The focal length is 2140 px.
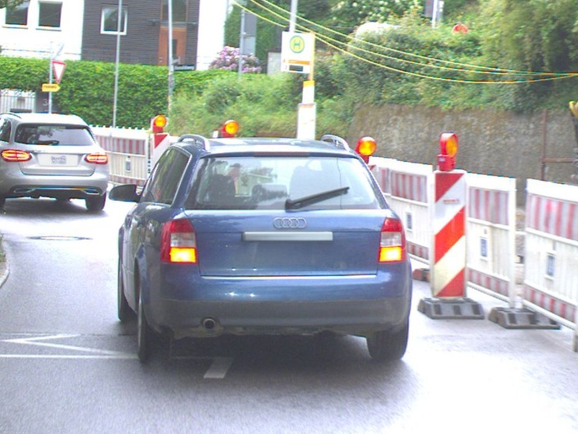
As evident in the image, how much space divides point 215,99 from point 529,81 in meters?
17.5

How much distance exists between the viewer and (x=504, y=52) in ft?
146

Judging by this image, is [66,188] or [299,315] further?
[66,188]

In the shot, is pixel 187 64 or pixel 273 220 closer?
pixel 273 220

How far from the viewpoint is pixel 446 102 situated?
46.0 meters

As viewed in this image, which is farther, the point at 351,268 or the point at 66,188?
the point at 66,188

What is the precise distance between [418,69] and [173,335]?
34942mm

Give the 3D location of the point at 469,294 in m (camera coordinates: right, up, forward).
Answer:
(1.46, -0.62, 17.23)

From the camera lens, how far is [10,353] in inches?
556

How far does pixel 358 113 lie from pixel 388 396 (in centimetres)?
3749

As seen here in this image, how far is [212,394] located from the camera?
40.1 ft

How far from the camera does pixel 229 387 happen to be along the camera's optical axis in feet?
41.5

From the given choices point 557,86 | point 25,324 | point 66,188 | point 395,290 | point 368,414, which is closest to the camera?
point 368,414

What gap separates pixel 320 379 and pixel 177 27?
6101cm

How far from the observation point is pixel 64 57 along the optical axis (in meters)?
70.2

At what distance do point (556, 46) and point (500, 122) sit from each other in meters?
3.99

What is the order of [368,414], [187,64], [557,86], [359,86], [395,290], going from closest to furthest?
[368,414]
[395,290]
[557,86]
[359,86]
[187,64]

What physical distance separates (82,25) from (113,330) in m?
58.4

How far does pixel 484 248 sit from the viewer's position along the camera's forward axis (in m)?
17.1

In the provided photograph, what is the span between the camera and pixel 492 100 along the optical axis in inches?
1739

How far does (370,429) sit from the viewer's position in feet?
35.8

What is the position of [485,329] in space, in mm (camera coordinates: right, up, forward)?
(1487, -843, 16137)

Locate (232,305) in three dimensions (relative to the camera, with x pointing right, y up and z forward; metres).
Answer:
(-0.32, -0.51, 12.37)
